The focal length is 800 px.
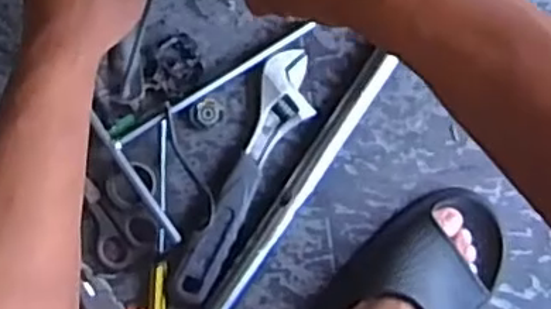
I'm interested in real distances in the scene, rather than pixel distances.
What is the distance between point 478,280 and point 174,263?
275mm

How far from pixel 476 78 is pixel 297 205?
391 mm

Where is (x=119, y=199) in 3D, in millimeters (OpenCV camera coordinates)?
(-137, 40, 697)

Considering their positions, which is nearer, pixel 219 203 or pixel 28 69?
pixel 28 69

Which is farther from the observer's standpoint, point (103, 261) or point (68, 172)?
point (103, 261)

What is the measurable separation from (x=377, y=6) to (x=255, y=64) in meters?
0.36

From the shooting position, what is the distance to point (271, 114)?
719 mm

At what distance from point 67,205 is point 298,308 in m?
0.38

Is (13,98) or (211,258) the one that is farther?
(211,258)

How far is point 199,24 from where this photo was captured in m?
0.71

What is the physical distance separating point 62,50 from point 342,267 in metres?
0.41

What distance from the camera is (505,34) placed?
0.34 meters

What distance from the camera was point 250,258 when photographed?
716mm

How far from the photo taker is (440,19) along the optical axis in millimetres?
349

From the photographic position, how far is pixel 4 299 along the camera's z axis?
37.0 centimetres

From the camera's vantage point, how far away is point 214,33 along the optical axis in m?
0.72

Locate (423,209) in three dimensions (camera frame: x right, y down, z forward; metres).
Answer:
(0.136, 0.051, 0.749)

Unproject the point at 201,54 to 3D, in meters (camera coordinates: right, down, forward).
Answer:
(-0.067, -0.090, 0.712)

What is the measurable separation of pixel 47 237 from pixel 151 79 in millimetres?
321

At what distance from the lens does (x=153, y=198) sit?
692 millimetres

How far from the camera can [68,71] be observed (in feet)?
1.39
